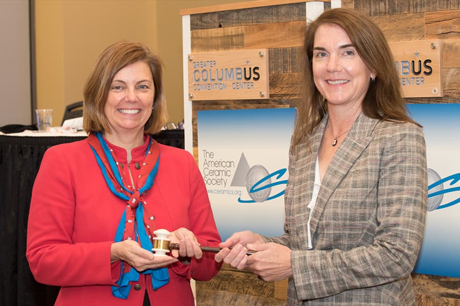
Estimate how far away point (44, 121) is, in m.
4.090
